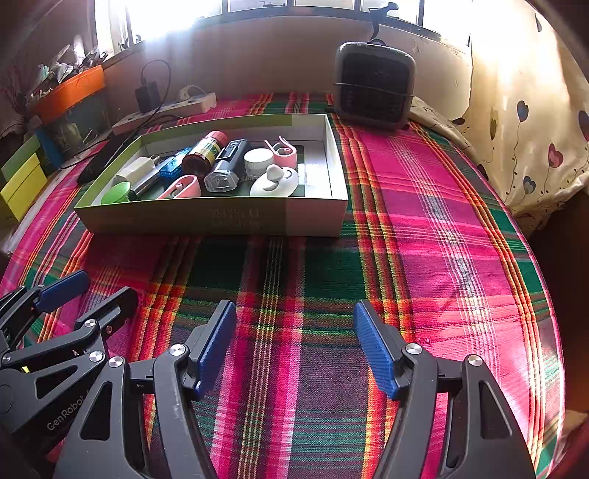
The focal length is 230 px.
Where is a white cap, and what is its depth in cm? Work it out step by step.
Location: (258, 158)
Edges: (244, 163), (272, 163)
Size in the image = 272 − 244 = 28 px
True size ≈ 2.4 cm
Distance = focal length × true size / size in the image = 230 × 2.4 / 28 = 19.7 cm
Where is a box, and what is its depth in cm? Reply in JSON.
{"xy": [316, 213], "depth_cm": 14.0}
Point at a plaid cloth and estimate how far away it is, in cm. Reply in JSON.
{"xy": [430, 245], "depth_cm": 15.4}
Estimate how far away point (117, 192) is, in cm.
15.0
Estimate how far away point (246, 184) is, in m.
0.195
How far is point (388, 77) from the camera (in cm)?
22.6
